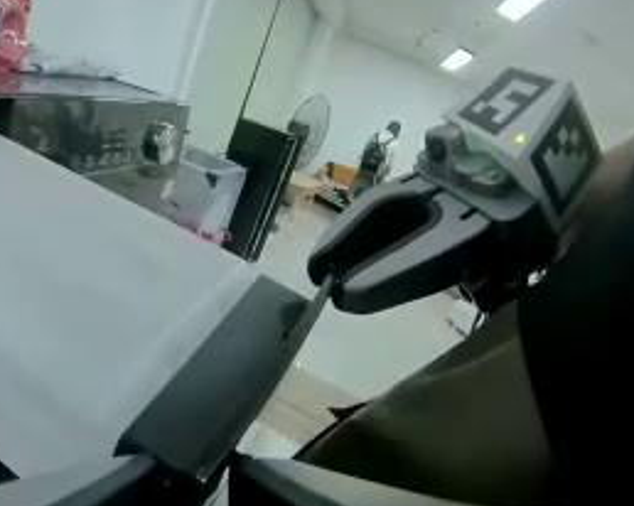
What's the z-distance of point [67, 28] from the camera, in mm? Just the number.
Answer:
1005
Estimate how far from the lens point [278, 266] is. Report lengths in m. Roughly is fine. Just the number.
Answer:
3.24
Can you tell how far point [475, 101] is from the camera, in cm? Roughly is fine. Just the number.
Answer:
26
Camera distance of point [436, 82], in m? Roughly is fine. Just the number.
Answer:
5.31
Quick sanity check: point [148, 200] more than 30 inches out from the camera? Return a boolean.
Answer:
false
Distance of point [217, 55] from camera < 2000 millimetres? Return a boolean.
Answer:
false
